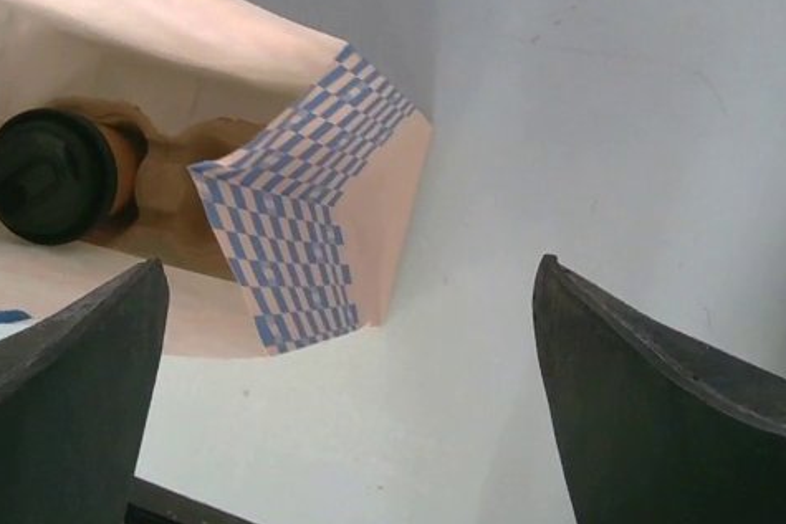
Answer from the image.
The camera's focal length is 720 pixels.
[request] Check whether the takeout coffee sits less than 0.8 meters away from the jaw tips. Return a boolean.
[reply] true
